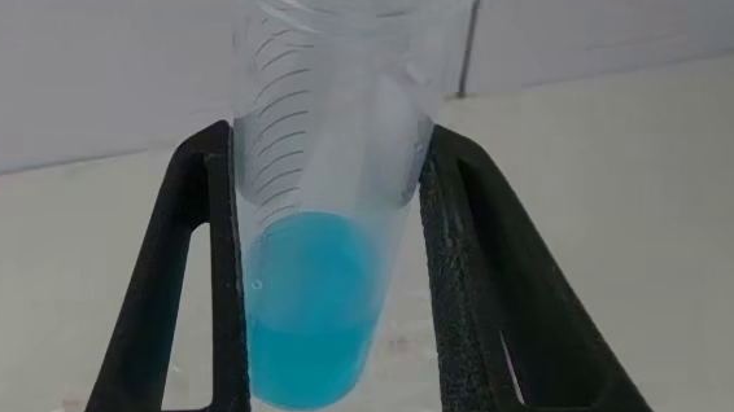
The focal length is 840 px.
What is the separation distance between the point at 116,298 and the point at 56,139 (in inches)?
3.75

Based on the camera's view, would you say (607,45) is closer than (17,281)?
No

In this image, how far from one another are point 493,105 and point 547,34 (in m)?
0.048

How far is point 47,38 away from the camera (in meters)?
0.370

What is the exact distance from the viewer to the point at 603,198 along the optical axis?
434mm

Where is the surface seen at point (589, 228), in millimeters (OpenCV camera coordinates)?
(106, 11, 421)

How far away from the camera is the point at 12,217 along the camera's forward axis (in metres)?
0.409

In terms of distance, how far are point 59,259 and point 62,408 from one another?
3.18 inches

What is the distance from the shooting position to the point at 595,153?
0.454 m

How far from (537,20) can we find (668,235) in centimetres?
12.6

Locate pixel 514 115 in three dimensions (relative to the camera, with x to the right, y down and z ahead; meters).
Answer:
(0.078, -0.049, 0.469)

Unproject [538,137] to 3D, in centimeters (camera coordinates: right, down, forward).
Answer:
(9.0, -3.7, 45.9)

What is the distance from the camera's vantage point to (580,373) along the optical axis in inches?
3.43

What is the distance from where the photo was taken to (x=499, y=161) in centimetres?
44.5

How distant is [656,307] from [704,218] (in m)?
0.062

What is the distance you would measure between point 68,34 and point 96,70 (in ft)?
0.085

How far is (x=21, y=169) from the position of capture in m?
0.425

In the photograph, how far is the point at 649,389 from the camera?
1.206ft

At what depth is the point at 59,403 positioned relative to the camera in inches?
13.65
